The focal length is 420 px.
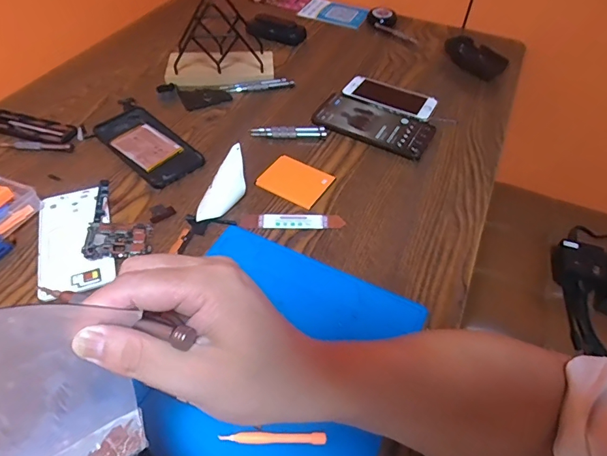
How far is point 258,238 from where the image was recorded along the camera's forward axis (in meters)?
0.465

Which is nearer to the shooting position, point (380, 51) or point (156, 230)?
point (156, 230)

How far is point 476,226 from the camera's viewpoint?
1.606 ft

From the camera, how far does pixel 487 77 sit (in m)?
0.747

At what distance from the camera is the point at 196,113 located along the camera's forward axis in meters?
0.620

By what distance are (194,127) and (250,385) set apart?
18.31 inches

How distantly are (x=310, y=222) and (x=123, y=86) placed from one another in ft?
1.342

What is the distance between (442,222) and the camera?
1.608ft

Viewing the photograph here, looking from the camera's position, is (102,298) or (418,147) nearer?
(102,298)

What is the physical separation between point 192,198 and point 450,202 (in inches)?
12.22

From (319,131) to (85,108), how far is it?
13.61 inches

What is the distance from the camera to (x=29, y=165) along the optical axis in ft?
1.752

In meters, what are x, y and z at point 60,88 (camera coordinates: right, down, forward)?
(-0.380, -0.218, 0.660)

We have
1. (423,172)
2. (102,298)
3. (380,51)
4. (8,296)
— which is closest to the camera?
(102,298)

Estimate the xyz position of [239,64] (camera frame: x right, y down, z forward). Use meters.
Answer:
(-0.103, -0.262, 0.678)

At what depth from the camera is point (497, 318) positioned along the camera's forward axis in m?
0.782

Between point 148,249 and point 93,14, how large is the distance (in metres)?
1.055

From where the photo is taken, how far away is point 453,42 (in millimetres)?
756

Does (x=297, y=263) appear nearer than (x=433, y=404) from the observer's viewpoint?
No

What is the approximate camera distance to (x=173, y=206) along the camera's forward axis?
49.8 cm

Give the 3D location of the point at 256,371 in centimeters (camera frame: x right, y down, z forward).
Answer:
(-2.4, 7.2, 21.1)

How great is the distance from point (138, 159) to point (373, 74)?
16.26 inches

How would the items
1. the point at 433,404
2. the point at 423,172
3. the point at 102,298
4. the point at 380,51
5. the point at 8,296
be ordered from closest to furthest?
the point at 102,298
the point at 433,404
the point at 8,296
the point at 423,172
the point at 380,51
